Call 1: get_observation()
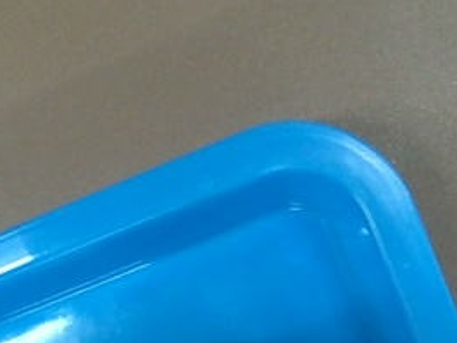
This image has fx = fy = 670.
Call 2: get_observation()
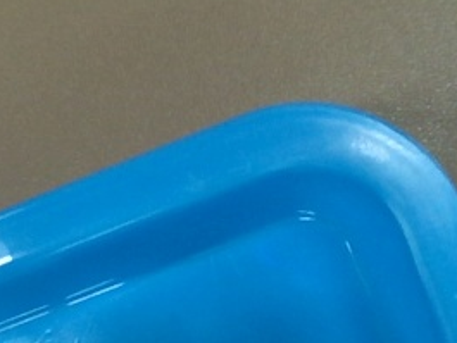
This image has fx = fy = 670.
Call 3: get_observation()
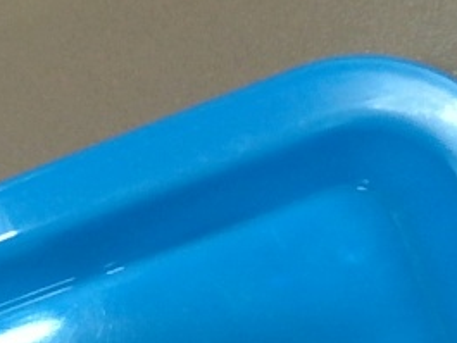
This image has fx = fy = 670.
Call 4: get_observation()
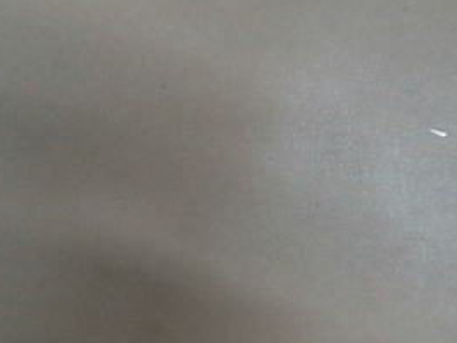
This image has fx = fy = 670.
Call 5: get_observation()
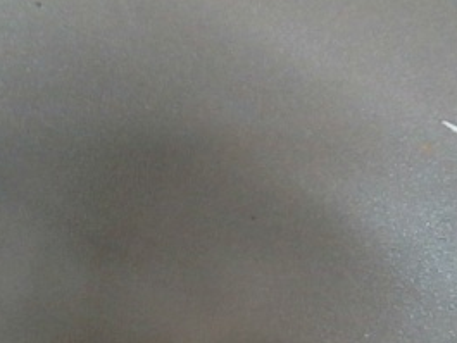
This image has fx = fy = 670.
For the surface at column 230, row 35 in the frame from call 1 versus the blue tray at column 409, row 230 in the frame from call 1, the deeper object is the surface at column 230, row 35 in the frame from call 1.
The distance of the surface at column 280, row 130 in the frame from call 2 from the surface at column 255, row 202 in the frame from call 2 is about two centimetres.
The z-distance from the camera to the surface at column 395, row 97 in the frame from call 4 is twenty-five centimetres.
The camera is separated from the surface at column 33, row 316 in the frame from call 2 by seventeen centimetres.
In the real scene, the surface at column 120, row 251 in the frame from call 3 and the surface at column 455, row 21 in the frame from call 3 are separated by ten centimetres, point to point.
